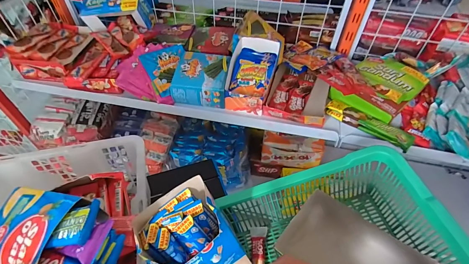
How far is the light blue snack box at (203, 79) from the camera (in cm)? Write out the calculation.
Endpoints: (173, 76), (225, 82)
Physical size ≈ 13.3 cm
Size in the image = √((225 - 173)² + (82 - 76)²) = 52 px
Focal length ≈ 260 px
Distance from the camera = focal length × physical size / size in the image = 260 × 13.3 / 52 = 66.5 cm
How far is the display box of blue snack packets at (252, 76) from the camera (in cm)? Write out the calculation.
Endpoints: (258, 37), (244, 112)
Physical size ≈ 18.7 cm
Size in the image = √((258 - 244)² + (112 - 37)²) = 76 px
Distance from the camera = focal length × physical size / size in the image = 260 × 18.7 / 76 = 64.0 cm
